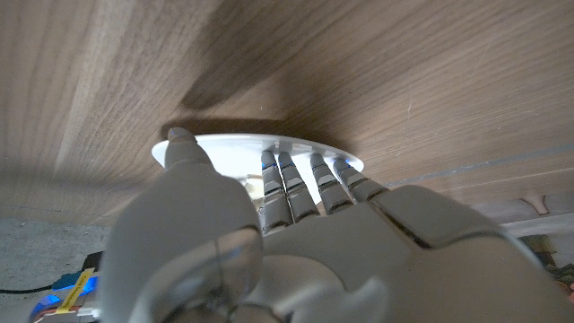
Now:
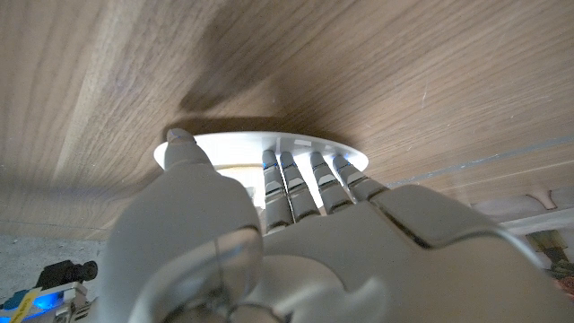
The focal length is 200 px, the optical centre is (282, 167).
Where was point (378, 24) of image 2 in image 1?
[358, 43]
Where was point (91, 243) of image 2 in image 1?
[95, 228]
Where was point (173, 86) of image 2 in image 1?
[163, 93]
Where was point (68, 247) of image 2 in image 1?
[73, 231]
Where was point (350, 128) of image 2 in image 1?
[338, 134]
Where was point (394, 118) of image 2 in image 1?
[381, 127]
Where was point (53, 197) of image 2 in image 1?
[56, 187]
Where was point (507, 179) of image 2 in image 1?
[499, 184]
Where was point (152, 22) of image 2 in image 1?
[139, 37]
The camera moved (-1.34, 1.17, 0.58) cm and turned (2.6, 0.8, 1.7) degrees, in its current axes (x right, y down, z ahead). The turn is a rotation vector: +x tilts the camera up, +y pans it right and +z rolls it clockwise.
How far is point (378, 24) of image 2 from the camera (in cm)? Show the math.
Match in image 1: (358, 43)
Lens distortion: small, but non-square pixels can throw off triangulation
Depth by eye ≈ 10.8 cm
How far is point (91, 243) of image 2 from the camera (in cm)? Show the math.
Match in image 1: (95, 228)
Lens distortion: small
With the camera's turn undone = (95, 228) rotated by (-2.6, -0.8, -1.7) degrees = (89, 245)
Disparity in x = 89 - 91 = -2 px, too small to triangulate
Depth by eye ≈ 70.0 cm
